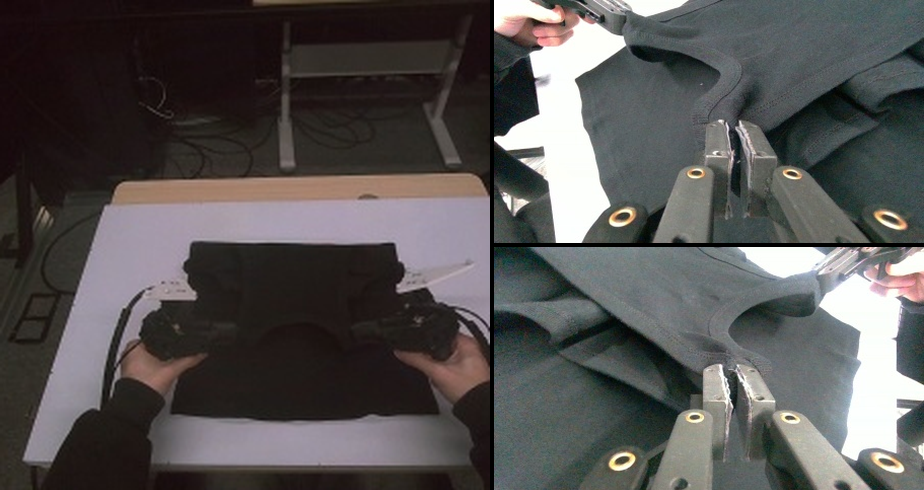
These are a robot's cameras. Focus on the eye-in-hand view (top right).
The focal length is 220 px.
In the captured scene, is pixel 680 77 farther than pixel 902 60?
Yes

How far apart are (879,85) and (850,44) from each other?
0.049m

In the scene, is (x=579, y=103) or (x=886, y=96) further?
(x=579, y=103)

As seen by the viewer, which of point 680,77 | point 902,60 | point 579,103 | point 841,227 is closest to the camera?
point 841,227

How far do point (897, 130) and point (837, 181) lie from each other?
0.059 meters

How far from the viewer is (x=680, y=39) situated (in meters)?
0.211

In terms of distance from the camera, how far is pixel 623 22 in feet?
0.680

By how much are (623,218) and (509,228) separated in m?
0.288

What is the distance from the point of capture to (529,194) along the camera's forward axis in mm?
448

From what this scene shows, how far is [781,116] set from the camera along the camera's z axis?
0.145m

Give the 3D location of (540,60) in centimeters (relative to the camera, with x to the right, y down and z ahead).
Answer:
(-30.0, -10.9, 38.9)

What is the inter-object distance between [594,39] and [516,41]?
10.7 cm

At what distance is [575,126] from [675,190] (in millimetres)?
248

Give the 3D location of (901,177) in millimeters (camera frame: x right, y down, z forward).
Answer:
(103, 30, 117)

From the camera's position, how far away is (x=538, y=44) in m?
0.280

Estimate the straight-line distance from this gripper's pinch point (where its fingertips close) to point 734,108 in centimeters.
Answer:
3.7

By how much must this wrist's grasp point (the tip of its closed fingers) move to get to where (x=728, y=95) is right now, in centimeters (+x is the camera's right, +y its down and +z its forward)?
(0.5, -2.5, 4.4)

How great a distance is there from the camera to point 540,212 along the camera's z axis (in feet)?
0.929

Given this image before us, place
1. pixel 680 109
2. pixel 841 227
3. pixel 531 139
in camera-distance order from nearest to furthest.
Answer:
pixel 841 227, pixel 680 109, pixel 531 139

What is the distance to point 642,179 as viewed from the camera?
187mm

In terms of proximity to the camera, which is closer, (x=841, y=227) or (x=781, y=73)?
(x=841, y=227)

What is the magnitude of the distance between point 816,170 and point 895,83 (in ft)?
0.240

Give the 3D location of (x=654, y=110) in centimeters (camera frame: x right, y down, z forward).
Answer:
(-5.5, -1.1, 22.6)

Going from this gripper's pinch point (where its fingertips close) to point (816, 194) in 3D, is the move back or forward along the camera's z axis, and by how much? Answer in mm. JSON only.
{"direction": "back", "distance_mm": 50}

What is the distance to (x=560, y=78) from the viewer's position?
0.331 metres

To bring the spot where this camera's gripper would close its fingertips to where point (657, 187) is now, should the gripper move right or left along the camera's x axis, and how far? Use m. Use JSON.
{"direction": "left", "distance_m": 0.050}

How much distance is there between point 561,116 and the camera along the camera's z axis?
11.04 inches
